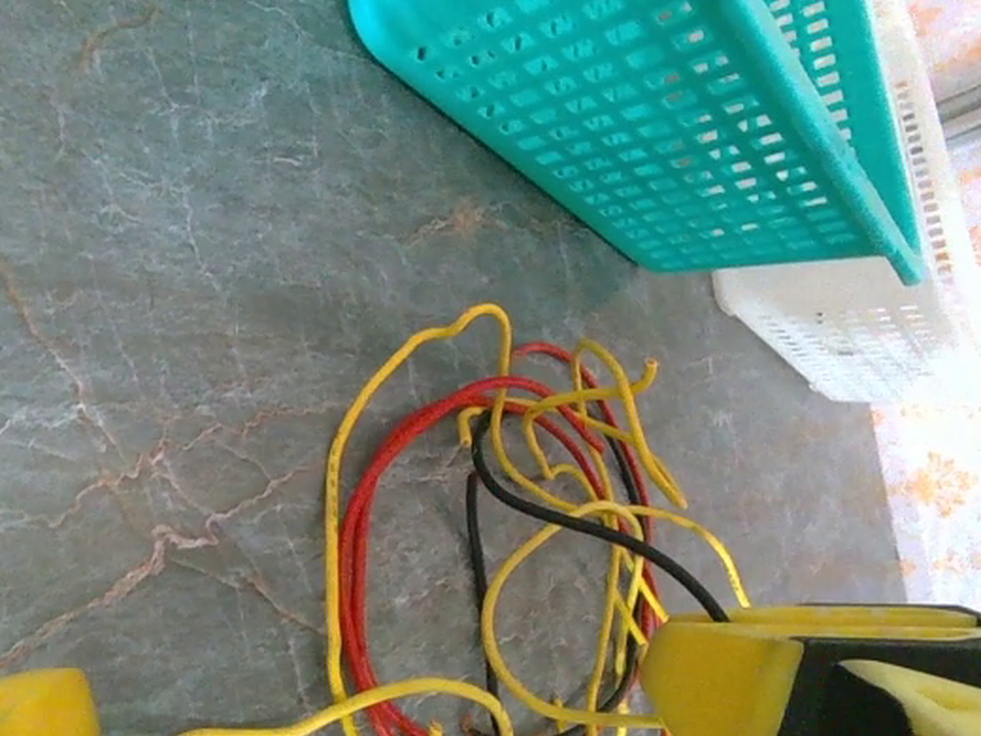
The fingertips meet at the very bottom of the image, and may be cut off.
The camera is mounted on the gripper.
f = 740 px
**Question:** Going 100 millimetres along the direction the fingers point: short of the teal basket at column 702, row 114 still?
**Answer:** yep

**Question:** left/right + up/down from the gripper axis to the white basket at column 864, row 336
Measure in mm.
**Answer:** The sideways and vertical offset from the gripper's axis to the white basket at column 864, row 336 is 221 millimetres to the right and 56 millimetres down.

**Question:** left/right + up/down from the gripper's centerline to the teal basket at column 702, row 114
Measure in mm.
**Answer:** It needs 73 millimetres to the right and 61 millimetres up.

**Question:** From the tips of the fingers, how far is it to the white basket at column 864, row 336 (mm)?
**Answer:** The white basket at column 864, row 336 is 387 millimetres away.

